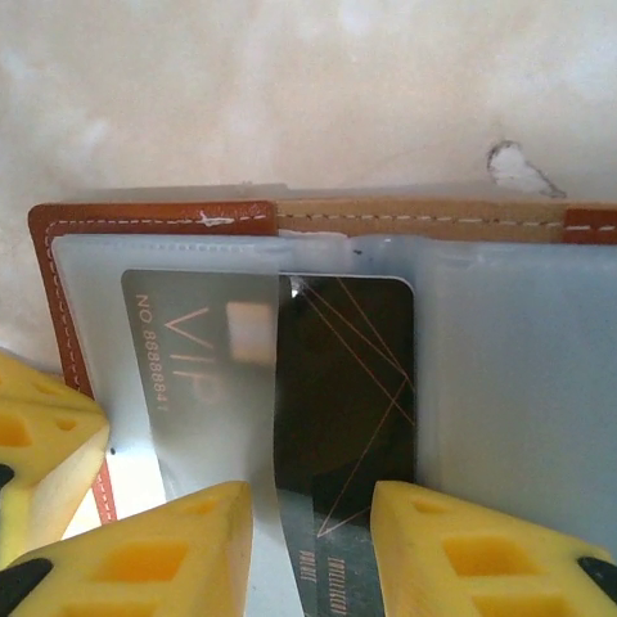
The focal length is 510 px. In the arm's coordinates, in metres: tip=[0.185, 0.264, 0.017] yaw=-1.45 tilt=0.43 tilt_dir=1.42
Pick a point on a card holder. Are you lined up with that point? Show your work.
Card holder: pixel (145, 216)
Where the gripper would land: (318, 501)
Error right in the image ≈ -0.036 m
Error up in the image ≈ 0.051 m
Image right, in the arm's axes = (cos(yaw), sin(yaw)) = (cos(-1.45), sin(-1.45)) = (0.121, -0.993)
Image up, in the arm's axes = (-sin(yaw), cos(yaw)) = (0.993, 0.121)
Move = error right × image right + error up × image up = -0.036 × (0.121, -0.993) + 0.051 × (0.993, 0.121) = (0.046, 0.042) m
Target = tip + move = (0.185, 0.264) + (0.046, 0.042) = (0.231, 0.306) m
Length of the move = √(0.046² + 0.042²) = 0.062 m
Lined up (within 0.02 m)? 0.062 ≥ 0.02, so no
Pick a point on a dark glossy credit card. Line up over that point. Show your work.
Dark glossy credit card: pixel (345, 384)
Where the gripper would land: (318, 501)
Error right in the image ≈ 0.004 m
Error up in the image ≈ 0.025 m
Image right, in the arm's axes = (cos(yaw), sin(yaw)) = (cos(-1.45), sin(-1.45)) = (0.121, -0.993)
Image up, in the arm's axes = (-sin(yaw), cos(yaw)) = (0.993, 0.121)
Move = error right × image right + error up × image up = 0.004 × (0.121, -0.993) + 0.025 × (0.993, 0.121) = (0.025, -0.001) m
Target = tip + move = (0.185, 0.264) + (0.025, -0.001) = (0.210, 0.263) m
Length of the move = √(0.025² + (-0.001)²) = 0.025 m
Lined up before moving (within 0.02 m)? 0.025 ≥ 0.02, so no
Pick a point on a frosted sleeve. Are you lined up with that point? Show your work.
Frosted sleeve: pixel (94, 277)
Where the gripper would land: (318, 501)
Error right in the image ≈ -0.049 m
Error up in the image ≈ 0.038 m
Image right, in the arm's axes = (cos(yaw), sin(yaw)) = (cos(-1.45), sin(-1.45)) = (0.121, -0.993)
Image up, in the arm's axes = (-sin(yaw), cos(yaw)) = (0.993, 0.121)
Move = error right × image right + error up × image up = -0.049 × (0.121, -0.993) + 0.038 × (0.993, 0.121) = (0.032, 0.053) m
Target = tip + move = (0.185, 0.264) + (0.032, 0.053) = (0.217, 0.317) m
Length of the move = √(0.032² + 0.053²) = 0.062 m
Lined up (within 0.02 m)? 0.062 ≥ 0.02, so no
